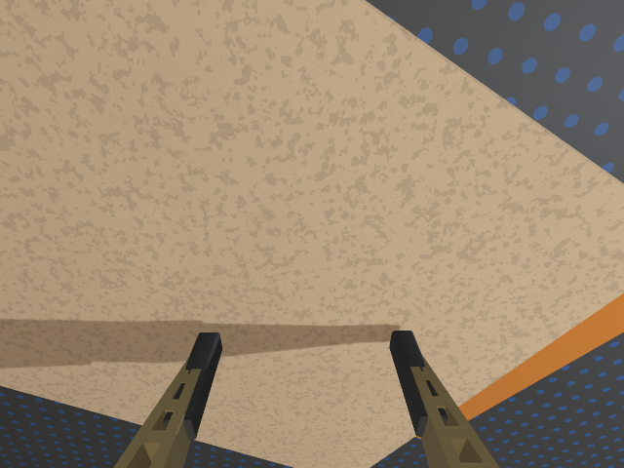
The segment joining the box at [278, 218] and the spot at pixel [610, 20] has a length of 15.6cm.
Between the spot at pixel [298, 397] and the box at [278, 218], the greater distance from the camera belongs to the spot at pixel [298, 397].
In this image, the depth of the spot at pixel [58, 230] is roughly 11.3cm.
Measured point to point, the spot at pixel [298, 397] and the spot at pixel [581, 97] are 19.7cm apart.
